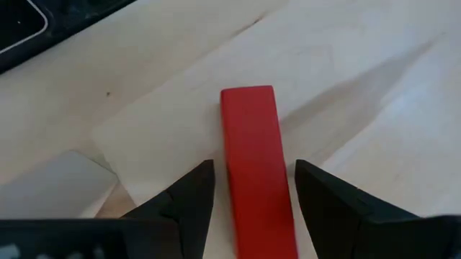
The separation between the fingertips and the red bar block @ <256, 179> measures 0.015 m.
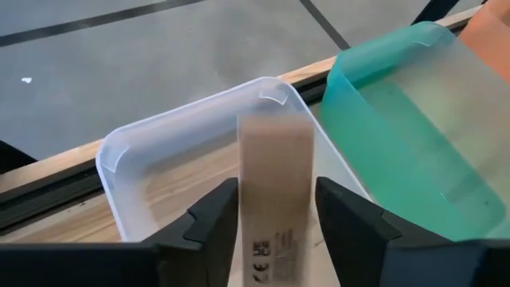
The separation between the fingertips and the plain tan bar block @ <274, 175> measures 0.014 m.
